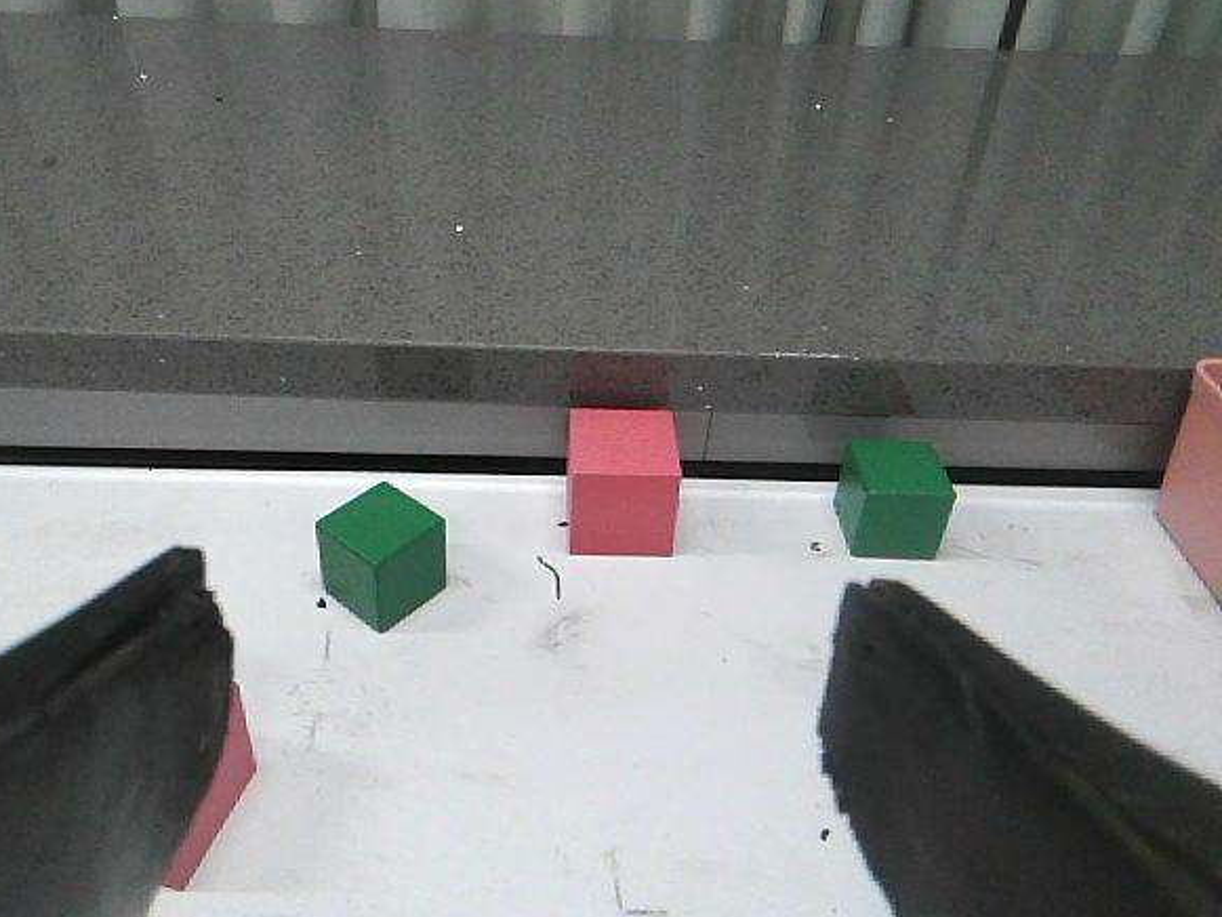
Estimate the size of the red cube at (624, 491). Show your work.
Real span ≈ 8.1 cm
Endpoints: (624, 411), (624, 554)
Span in the image = 554 - 411 = 143 px
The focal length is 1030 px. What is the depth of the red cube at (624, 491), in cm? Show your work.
Depth = focal length · real span / span in the image = 1030 · 8.1 / 143 = 58.3 cm
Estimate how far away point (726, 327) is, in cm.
61.1
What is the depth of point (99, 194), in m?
0.73
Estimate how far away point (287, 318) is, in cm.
60.3
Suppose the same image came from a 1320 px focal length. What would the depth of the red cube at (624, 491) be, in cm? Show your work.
Depth = focal length · real span / span in the image = 1320 · 8.1 / 143 = 74.8 cm
